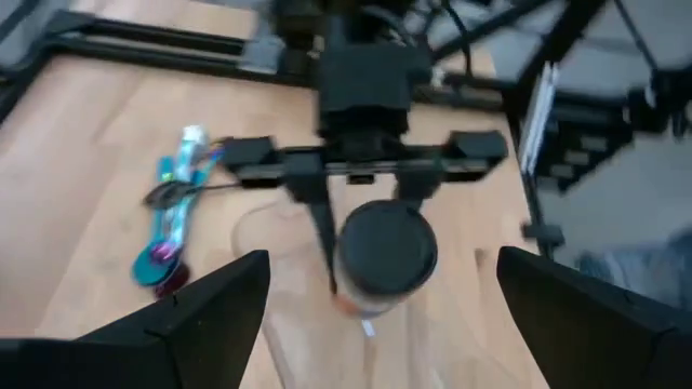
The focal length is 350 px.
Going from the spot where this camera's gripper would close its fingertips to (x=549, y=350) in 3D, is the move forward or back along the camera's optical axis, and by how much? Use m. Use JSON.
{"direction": "back", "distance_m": 0.027}

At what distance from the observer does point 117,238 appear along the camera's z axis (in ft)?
1.30

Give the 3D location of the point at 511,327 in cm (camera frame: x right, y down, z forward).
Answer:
(19.0, 15.1, 40.5)

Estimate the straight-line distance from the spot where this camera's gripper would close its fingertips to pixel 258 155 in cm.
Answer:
13.0

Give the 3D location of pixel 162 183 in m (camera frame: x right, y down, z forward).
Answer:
(-0.229, -0.018, 0.428)

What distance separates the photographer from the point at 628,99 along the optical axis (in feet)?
1.96

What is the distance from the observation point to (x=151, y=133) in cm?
47.0

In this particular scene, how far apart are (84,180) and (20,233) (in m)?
0.08

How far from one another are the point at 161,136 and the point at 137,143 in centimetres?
3.0

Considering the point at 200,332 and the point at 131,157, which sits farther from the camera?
the point at 131,157

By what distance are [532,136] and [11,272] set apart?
0.67 meters

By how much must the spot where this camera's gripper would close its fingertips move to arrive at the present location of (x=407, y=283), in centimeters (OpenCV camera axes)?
(1.4, 1.7, 3.6)

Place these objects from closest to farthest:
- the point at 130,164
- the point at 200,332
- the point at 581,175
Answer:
the point at 200,332
the point at 130,164
the point at 581,175

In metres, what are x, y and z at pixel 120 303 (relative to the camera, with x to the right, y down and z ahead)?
(-0.240, 0.110, 0.364)

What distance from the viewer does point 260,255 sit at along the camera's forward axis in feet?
0.33

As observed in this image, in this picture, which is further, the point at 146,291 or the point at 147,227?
the point at 147,227

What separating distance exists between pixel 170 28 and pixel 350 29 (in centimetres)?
46.1

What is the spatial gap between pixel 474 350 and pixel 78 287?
432mm

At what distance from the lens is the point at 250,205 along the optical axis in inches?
17.18

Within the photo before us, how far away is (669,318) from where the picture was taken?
0.06 meters

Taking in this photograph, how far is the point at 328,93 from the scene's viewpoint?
17.7 centimetres

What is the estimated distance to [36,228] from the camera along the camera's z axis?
389 mm

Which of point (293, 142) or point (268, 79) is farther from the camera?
point (268, 79)

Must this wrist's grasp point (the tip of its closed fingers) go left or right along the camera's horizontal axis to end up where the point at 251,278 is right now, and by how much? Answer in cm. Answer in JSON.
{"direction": "left", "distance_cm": 3.6}

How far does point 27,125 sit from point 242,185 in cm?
41.5

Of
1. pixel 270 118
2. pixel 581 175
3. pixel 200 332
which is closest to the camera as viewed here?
pixel 200 332

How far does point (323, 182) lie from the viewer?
0.693ft
